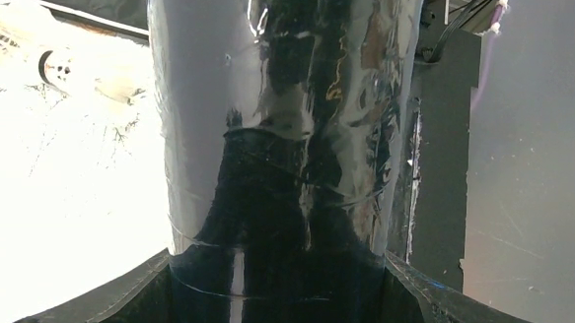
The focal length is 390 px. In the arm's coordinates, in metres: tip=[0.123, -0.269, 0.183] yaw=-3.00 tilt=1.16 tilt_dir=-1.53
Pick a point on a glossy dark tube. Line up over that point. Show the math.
Glossy dark tube: at (284, 61)
Where the gripper would land: (278, 252)
Offset right in the picture ~ -0.016 m
Offset up in the picture ~ 0.023 m
Picture right, in the arm's axes = (cos(yaw), sin(yaw)) = (cos(-3.00), sin(-3.00)) = (-0.990, -0.141)
Picture up, in the arm's axes = (-sin(yaw), cos(yaw)) = (0.141, -0.990)
Move = offset right * picture right + offset up * picture up = -0.016 * (-0.990, -0.141) + 0.023 * (0.141, -0.990) = (0.019, -0.021) m
Target = tip + move = (0.123, -0.269) + (0.019, -0.021) = (0.142, -0.290) m
Length of the move = sqrt(0.019**2 + (-0.021)**2) = 0.028 m
Lined up to begin with (within 0.02 m)? 0.028 >= 0.02, so no
